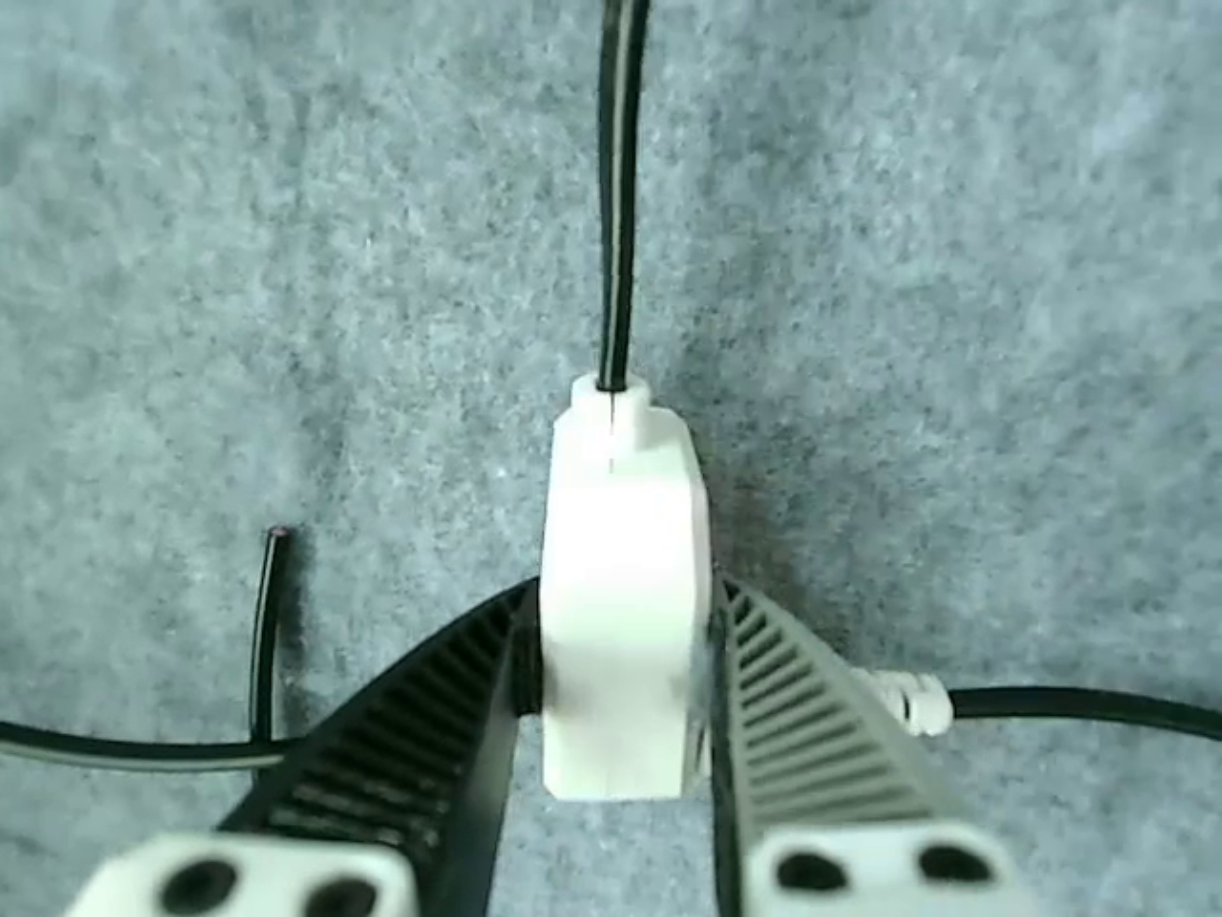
max dimension of the white connector block @ (x=615, y=547):
57mm
the white connector block @ (x=615, y=547) physical width:
22mm
the white connector block @ (x=615, y=547) depth estimate:
110mm
